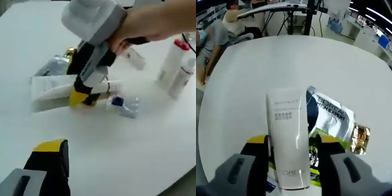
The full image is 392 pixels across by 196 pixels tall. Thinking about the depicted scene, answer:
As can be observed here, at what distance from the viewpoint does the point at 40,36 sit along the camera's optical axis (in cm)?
44.2

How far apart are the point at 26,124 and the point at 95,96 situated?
0.147m

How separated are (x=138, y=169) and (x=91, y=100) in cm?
15.2

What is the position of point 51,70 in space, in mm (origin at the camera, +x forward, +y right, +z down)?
(325, -115, -61)

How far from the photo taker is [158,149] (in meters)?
0.223

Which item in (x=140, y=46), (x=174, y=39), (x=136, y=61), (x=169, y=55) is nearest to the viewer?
(x=169, y=55)

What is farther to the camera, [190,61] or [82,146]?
[190,61]

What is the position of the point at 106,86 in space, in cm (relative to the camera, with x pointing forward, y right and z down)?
(28.6, 1.7, -2.3)

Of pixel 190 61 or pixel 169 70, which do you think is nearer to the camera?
pixel 190 61

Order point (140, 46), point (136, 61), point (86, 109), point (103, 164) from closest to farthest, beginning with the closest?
point (103, 164), point (86, 109), point (136, 61), point (140, 46)

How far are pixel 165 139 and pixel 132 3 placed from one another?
312.7 cm

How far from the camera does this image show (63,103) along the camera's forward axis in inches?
10.63

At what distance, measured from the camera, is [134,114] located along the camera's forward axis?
0.276m

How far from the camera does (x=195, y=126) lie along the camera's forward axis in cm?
26.1

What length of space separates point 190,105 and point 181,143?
0.422 feet

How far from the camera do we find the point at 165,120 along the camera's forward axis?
0.887 feet

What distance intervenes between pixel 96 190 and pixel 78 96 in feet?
0.492

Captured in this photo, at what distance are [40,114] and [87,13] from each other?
0.184m

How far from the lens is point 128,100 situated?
0.298 metres

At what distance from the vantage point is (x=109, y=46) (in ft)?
0.611

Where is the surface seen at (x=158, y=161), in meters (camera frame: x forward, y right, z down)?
(0.208, 0.092, 0.109)

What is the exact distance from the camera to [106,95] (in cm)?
30.0

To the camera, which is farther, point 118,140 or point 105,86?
point 105,86
